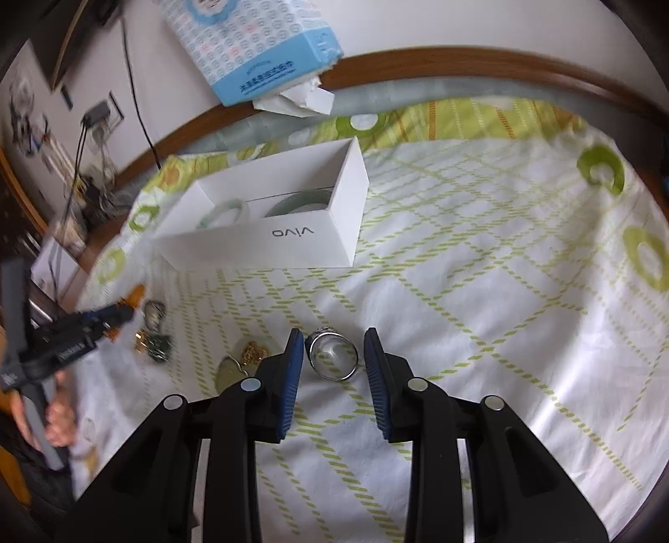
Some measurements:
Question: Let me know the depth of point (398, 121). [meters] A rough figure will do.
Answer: 0.25 meters.

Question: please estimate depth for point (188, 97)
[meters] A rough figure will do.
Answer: 0.32 meters.

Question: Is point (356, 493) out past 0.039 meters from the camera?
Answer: Yep.

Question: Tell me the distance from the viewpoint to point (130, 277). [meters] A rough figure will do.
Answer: 0.26 meters.

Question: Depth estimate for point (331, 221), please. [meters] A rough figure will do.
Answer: 0.13 meters.

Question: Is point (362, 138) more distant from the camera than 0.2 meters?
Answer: Yep.

